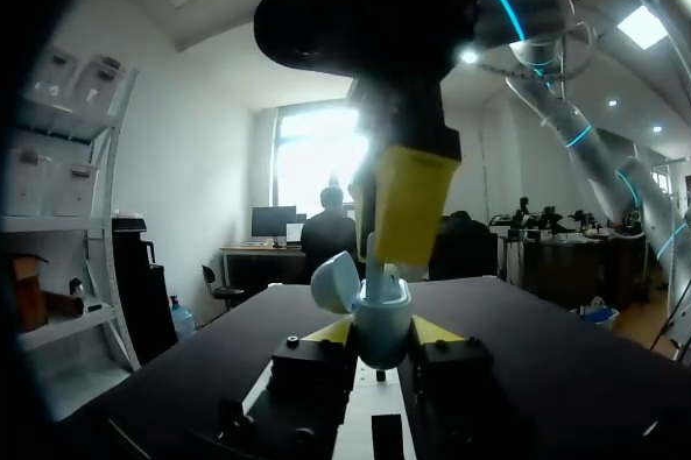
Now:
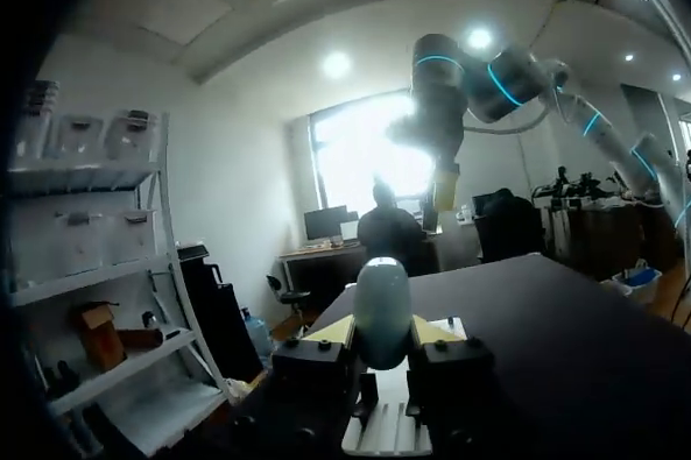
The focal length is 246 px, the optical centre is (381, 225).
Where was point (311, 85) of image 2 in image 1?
[287, 76]
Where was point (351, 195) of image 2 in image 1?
[303, 196]
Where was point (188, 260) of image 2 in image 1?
[123, 231]
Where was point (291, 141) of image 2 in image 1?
[255, 131]
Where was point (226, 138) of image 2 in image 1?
[191, 112]
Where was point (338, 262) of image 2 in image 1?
[279, 263]
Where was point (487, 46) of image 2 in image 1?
[471, 69]
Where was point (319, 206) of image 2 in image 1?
[270, 203]
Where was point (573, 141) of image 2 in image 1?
[540, 176]
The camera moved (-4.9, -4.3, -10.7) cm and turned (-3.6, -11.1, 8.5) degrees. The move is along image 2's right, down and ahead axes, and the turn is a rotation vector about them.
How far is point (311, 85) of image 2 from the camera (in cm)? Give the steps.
In image 1: (287, 76)
Lens distortion: too large to triangulate
Depth: about 231.8 cm
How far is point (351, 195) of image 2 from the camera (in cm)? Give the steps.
In image 1: (303, 196)
Lens distortion: small
Corrected for the turn = (303, 196) rotated by (3.6, 11.1, -8.5) degrees = (348, 190)
Disparity in y = 190 - 195 = -5 px, too small to triangulate
Depth: about 303.9 cm
